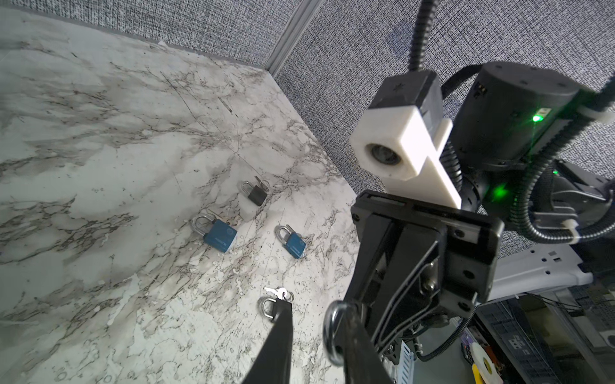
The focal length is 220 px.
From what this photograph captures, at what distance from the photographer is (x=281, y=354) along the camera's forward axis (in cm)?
6.6

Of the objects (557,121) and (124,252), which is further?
(124,252)

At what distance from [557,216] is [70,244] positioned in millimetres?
465

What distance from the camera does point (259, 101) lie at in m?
0.598

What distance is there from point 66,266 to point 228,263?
0.158 meters

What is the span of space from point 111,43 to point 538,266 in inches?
31.16

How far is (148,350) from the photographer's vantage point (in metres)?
0.215

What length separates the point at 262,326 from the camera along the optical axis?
302 millimetres

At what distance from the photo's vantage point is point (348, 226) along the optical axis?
0.589 m

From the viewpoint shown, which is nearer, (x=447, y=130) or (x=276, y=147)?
(x=447, y=130)

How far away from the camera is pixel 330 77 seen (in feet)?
2.346

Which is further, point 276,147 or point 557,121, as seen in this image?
point 276,147

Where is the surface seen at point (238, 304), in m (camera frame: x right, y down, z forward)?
(-0.107, 0.139, 0.295)

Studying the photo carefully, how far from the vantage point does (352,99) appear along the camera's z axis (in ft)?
2.315

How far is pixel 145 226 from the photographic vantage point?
10.47 inches

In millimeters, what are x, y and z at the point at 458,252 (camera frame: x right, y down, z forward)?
(94, 35, 143)

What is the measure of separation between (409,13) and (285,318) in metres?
0.756
